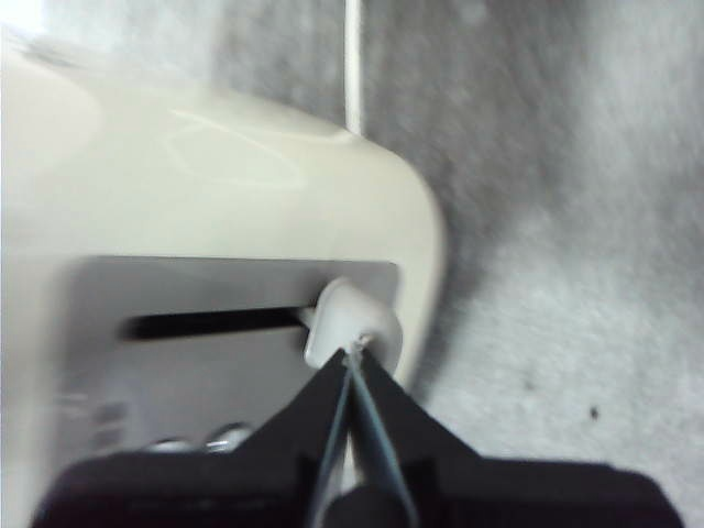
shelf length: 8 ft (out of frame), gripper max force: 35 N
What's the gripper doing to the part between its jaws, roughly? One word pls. Gripping
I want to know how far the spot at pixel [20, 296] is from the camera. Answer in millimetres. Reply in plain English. The camera is 101 millimetres from the spot at pixel [20, 296].
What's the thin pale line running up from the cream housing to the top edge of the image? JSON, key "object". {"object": "cord"}
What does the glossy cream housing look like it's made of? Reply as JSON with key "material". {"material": "plastic"}
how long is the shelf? The shelf is 8 ft long.
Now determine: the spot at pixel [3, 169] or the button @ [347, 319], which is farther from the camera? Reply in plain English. The button @ [347, 319] lies farther out.
